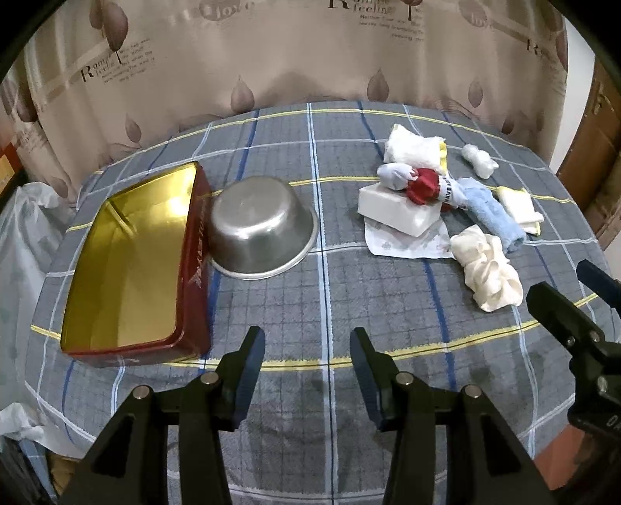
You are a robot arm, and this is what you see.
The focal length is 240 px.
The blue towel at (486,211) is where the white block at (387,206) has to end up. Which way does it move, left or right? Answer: Right
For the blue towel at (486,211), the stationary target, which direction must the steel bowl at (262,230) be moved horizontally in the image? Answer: Right
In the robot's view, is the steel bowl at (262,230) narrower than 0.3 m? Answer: Yes
